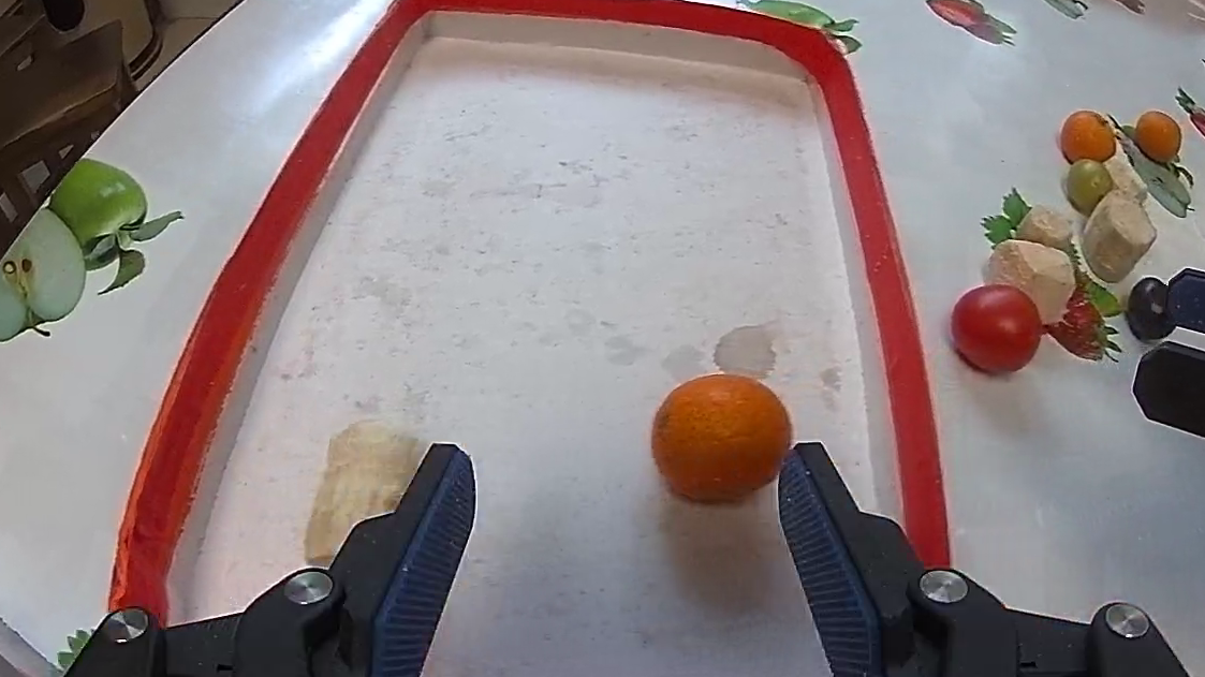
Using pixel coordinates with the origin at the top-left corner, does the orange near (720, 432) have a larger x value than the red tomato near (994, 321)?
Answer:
No
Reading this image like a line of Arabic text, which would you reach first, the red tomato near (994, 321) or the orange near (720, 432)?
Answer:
The red tomato
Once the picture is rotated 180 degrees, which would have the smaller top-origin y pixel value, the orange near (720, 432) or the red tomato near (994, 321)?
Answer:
The orange
